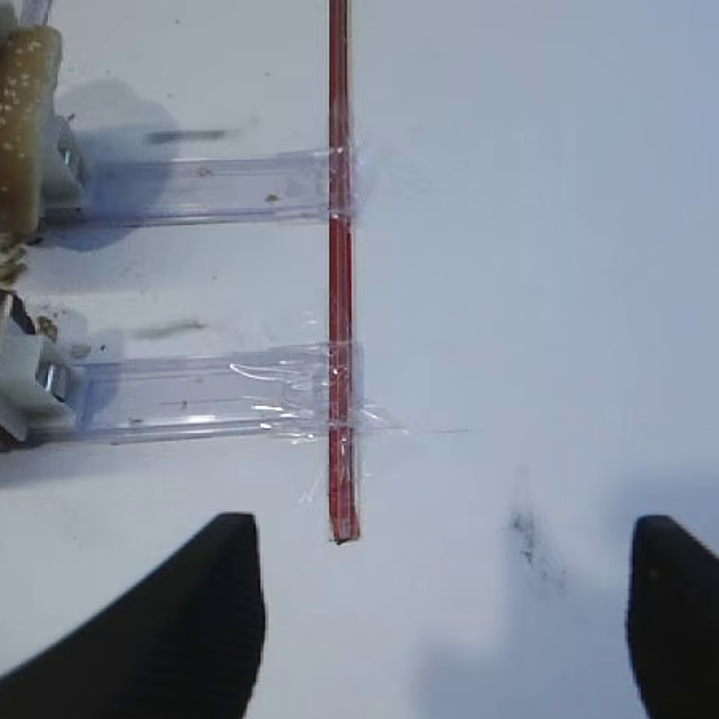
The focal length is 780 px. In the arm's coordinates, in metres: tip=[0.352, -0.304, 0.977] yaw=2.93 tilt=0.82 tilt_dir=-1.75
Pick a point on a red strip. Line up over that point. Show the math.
Red strip: pixel (344, 520)
Spot straight below the gripper: (459, 663)
Offset right in the picture ≈ -0.045 m
Offset up in the picture ≈ 0.052 m
Picture right, in the arm's axes = (cos(yaw), sin(yaw)) = (cos(2.93), sin(2.93)) = (-0.978, 0.210)
Picture up, in the arm's axes = (-sin(yaw), cos(yaw)) = (-0.210, -0.978)
Move = offset right * picture right + offset up * picture up = -0.045 * (-0.978, 0.210) + 0.052 * (-0.210, -0.978) = (0.033, -0.060) m
New position = tip + move = (0.352, -0.304) + (0.033, -0.060) = (0.385, -0.364) m
Length of the move = sqrt(0.033^2 + (-0.060)^2) = 0.068 m
Lined up to begin with (within 0.02 m)? 0.068 >= 0.02, so no
